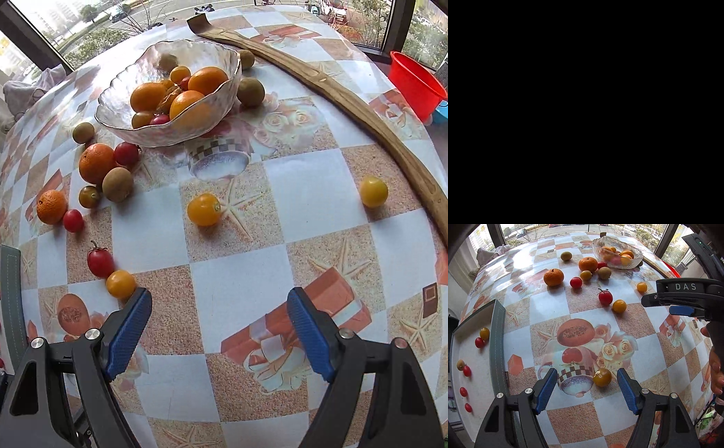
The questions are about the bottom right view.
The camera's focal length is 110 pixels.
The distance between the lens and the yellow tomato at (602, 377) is 114 millimetres.
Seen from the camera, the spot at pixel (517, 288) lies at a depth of 170 millimetres.
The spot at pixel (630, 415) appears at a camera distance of 116 millimetres.
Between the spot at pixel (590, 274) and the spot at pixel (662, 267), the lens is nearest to the spot at pixel (590, 274).
